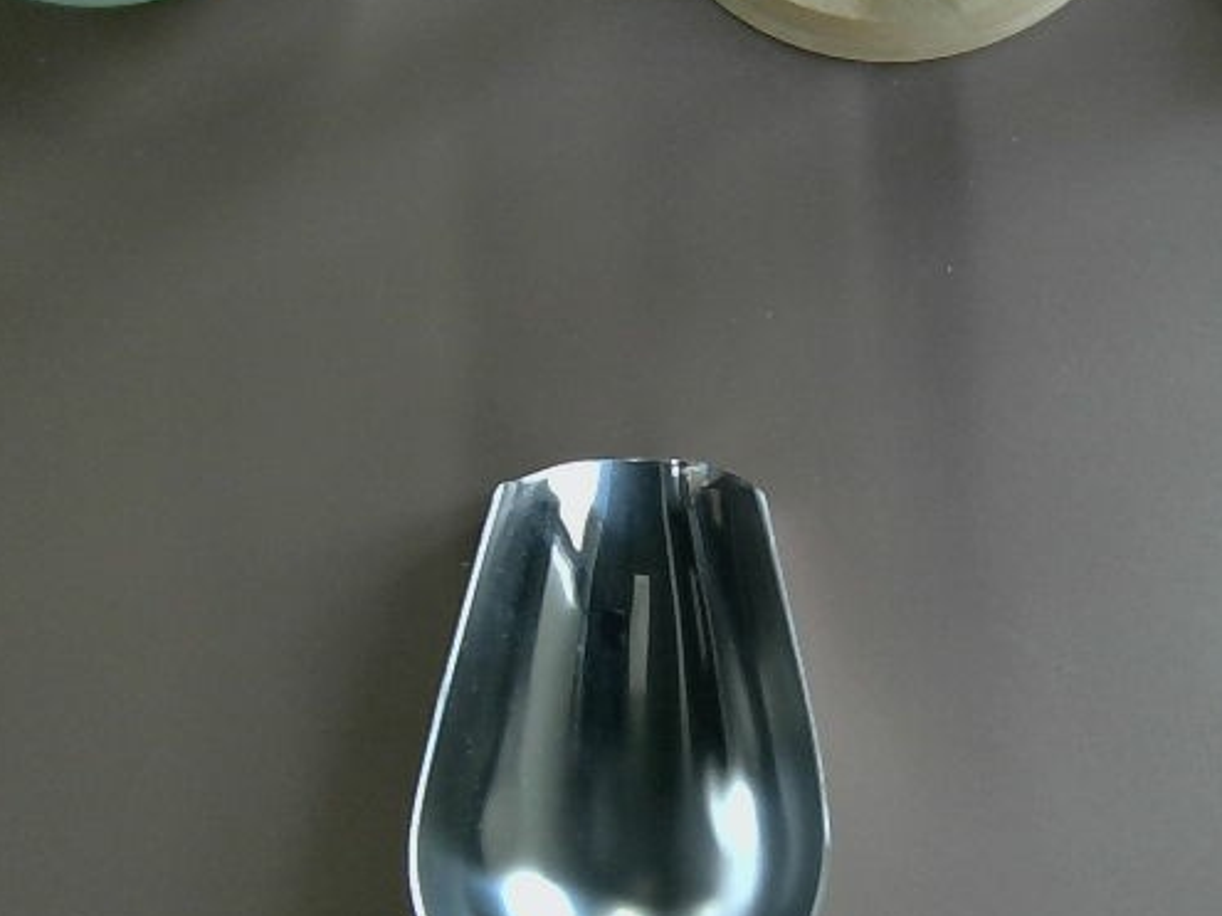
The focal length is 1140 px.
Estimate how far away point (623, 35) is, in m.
0.323
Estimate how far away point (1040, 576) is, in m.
0.302
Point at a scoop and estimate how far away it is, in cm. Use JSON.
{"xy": [623, 816], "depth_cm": 28.3}
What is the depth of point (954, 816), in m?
0.298
